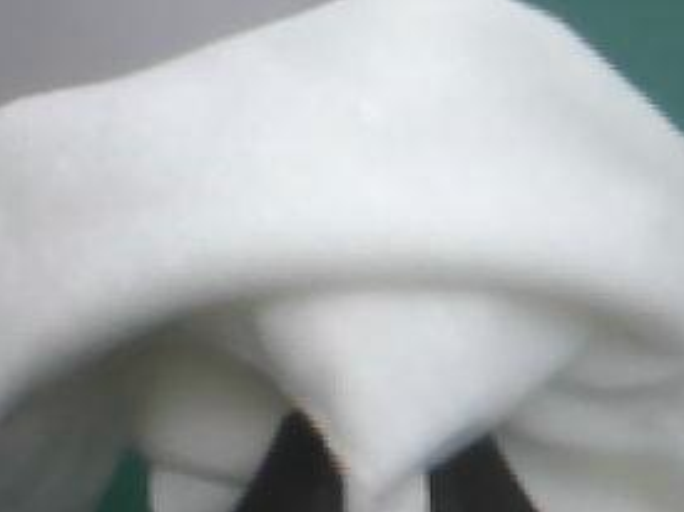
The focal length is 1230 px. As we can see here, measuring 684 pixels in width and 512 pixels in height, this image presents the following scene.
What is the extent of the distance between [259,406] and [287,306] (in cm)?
1.6

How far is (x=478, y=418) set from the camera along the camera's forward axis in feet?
0.387

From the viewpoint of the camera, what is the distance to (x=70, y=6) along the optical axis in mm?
513

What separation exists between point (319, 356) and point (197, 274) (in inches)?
0.61

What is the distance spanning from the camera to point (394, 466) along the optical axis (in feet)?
0.350

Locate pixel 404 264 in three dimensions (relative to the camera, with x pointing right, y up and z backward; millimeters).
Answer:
(6, -1, -125)

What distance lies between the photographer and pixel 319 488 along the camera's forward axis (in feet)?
0.328

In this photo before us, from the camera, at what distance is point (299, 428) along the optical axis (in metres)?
0.111

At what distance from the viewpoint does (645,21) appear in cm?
46.6

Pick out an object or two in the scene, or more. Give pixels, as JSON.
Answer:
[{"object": "T-shirt", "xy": [344, 237]}]

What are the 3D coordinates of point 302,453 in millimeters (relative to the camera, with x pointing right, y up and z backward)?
(-3, -17, -106)

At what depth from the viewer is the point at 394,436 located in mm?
110

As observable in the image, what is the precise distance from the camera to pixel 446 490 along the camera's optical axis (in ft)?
0.326

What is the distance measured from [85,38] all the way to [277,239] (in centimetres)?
40.4
